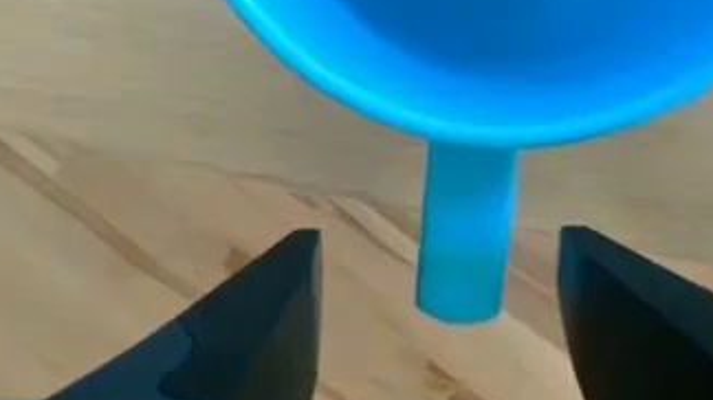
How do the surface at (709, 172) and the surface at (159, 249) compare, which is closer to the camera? the surface at (709, 172)
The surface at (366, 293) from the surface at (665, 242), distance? 19.6 cm
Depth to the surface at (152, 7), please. 18.3 cm
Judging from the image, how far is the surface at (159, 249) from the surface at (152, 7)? 20.5 cm
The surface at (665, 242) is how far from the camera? 18.1 cm
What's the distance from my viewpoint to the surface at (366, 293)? 35.9 cm
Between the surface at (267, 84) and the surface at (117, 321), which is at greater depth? the surface at (117, 321)
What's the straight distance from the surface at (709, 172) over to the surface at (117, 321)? 30.5 cm
